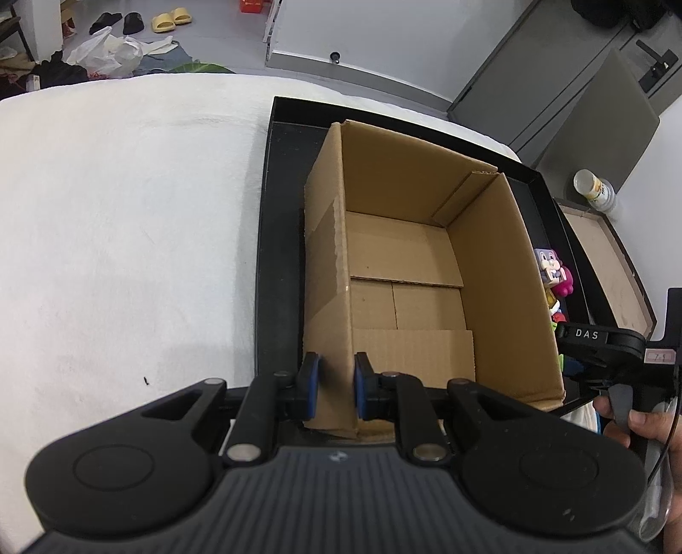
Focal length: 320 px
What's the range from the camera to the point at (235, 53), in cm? roughly 108.5 cm
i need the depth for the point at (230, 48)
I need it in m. roughly 1.090 m
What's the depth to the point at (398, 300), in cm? roughly 26.1 cm
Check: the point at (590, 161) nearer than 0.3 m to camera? nope
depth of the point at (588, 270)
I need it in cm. roughly 42.0 cm
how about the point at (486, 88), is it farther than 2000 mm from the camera nope
